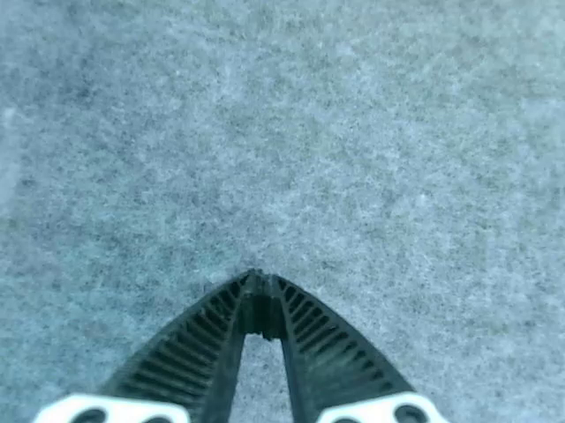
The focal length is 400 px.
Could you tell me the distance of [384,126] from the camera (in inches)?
5.89

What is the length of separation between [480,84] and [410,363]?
0.108 metres

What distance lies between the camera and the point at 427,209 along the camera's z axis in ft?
0.474

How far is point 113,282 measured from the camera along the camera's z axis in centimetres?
14.0

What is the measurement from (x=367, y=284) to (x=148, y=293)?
0.251 ft

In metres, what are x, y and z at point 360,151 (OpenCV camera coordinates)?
(0.026, -0.023, 0.148)

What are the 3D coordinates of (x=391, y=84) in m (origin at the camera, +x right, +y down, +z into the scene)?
(0.039, -0.049, 0.152)

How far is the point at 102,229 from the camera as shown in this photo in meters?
0.142

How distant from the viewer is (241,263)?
141 mm

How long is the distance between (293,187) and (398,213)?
0.129 ft

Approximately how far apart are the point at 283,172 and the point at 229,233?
0.098ft

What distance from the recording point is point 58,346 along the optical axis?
0.136m

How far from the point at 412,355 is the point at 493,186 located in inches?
2.67

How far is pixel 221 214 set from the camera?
143 mm

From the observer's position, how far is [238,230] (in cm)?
14.3

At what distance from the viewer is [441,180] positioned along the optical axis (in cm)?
14.7

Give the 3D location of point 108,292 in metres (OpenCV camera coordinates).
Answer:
(-0.063, 0.028, 0.139)
